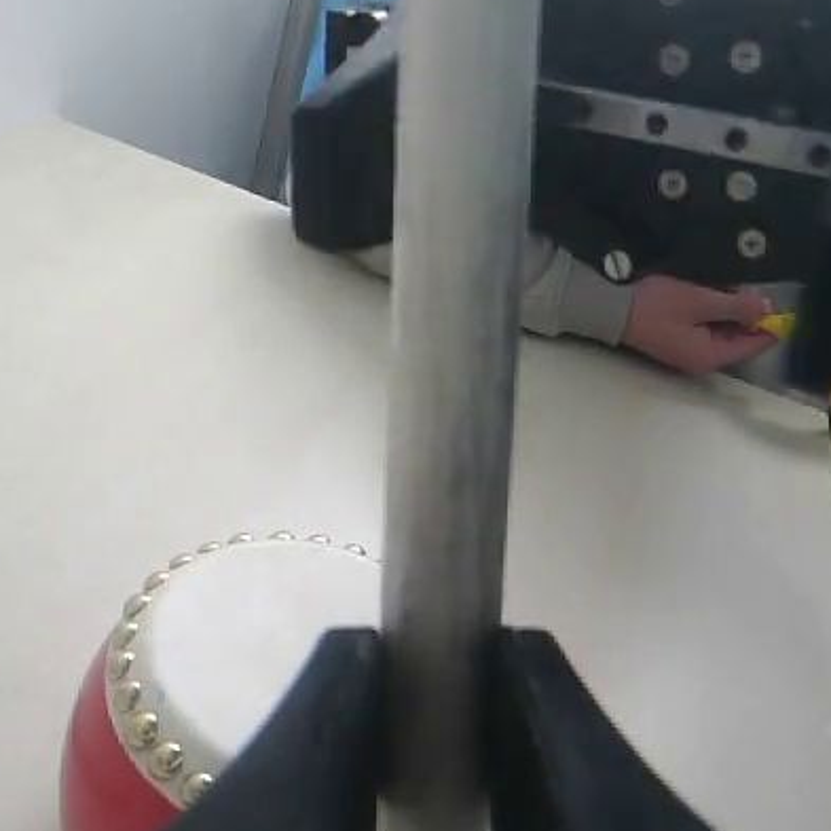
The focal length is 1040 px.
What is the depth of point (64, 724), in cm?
40.1
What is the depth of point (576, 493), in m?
0.643
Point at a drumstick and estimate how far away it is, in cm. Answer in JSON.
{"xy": [455, 284], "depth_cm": 10.9}
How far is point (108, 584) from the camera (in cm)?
46.6
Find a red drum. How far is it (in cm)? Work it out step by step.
Pixel: (216, 667)
Opposite edges: (62, 797), (325, 537)
Size in the image = √((325 - 62)² + (797 - 537)²) = 370 px
Real size ≈ 11.6 cm
Depth = focal length · real size / size in the image = 1040 · 11.6 / 370 = 32.6 cm
